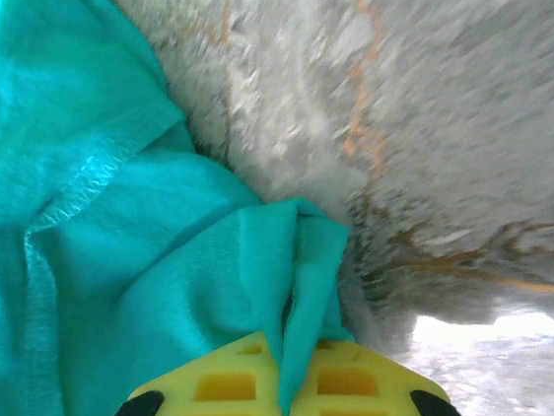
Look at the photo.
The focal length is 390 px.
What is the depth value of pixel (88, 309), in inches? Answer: Roughly 4.8 in.
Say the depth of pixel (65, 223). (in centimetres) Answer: 11.3 cm.
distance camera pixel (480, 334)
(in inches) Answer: That's 3.6 in.
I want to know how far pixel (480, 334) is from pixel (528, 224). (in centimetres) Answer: Somewhere around 3.0 cm.
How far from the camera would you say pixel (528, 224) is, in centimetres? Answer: It's about 7.9 cm away.
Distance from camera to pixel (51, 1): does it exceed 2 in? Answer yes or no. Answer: Yes
